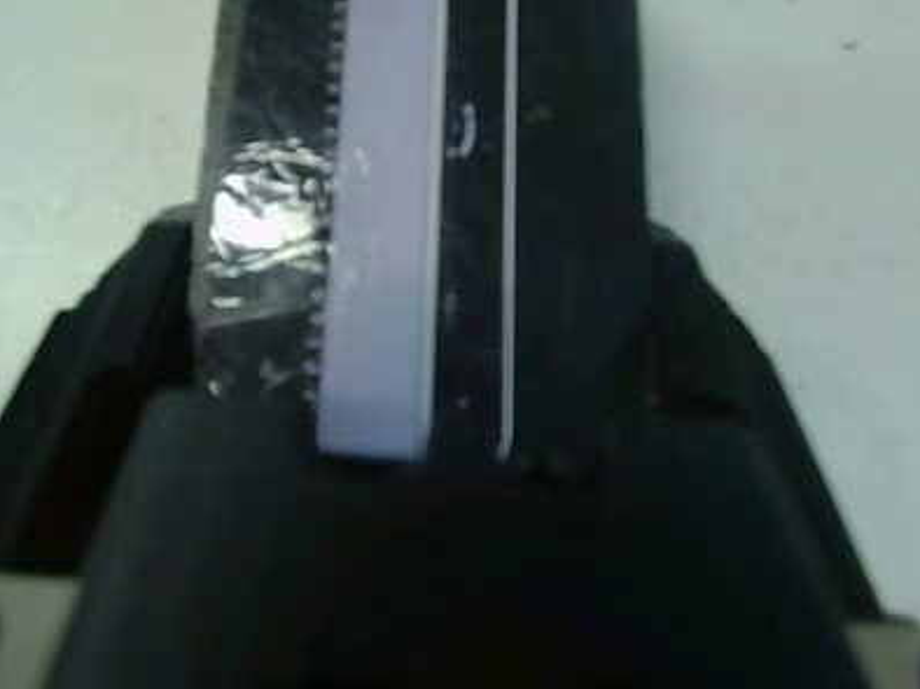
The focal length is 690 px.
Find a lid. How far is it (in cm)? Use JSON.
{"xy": [400, 185], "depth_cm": 8.8}
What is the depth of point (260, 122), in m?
0.091
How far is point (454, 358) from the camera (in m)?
0.082
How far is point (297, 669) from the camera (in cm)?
4.3
